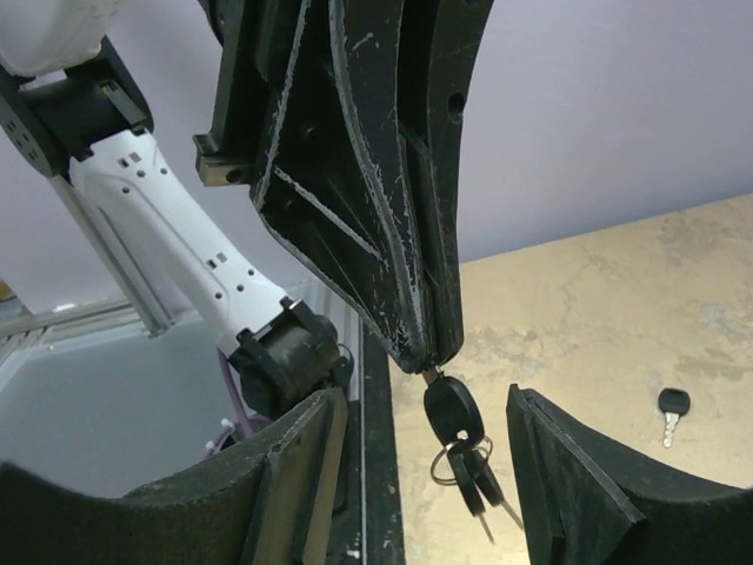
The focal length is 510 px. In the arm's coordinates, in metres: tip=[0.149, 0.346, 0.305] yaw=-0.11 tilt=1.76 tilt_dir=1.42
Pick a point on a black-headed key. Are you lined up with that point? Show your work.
Black-headed key: at (452, 406)
Spot straight below the gripper: (438, 420)
Gap right in the picture ~ 0.005 m
Gap up in the picture ~ 0.002 m
Picture right, in the arm's axes = (cos(yaw), sin(yaw)) = (cos(-0.11), sin(-0.11)) = (0.994, -0.110)
Picture up, in the arm's axes = (-sin(yaw), cos(yaw)) = (0.110, 0.994)
Move = gap right * picture right + gap up * picture up = 0.005 * (0.994, -0.110) + 0.002 * (0.110, 0.994) = (0.005, 0.001) m
Target = tip + move = (0.149, 0.346) + (0.005, 0.001) = (0.154, 0.347) m
Distance to move = sqrt(0.005**2 + 0.001**2) = 0.005 m
Lined up (within 0.02 m)? 0.005 < 0.02, so yes
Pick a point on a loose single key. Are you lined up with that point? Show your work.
Loose single key: at (671, 406)
Spot straight below the gripper: (438, 420)
Gap right in the picture ~ 0.166 m
Gap up in the picture ~ 0.208 m
Picture right, in the arm's axes = (cos(yaw), sin(yaw)) = (cos(-0.11), sin(-0.11)) = (0.994, -0.110)
Picture up, in the arm's axes = (-sin(yaw), cos(yaw)) = (0.110, 0.994)
Move = gap right * picture right + gap up * picture up = 0.166 * (0.994, -0.110) + 0.208 * (0.110, 0.994) = (0.188, 0.188) m
Target = tip + move = (0.149, 0.346) + (0.188, 0.188) = (0.337, 0.534) m
Distance to move = sqrt(0.188**2 + 0.188**2) = 0.266 m
Lined up (within 0.02 m)? 0.266 >= 0.02, so no
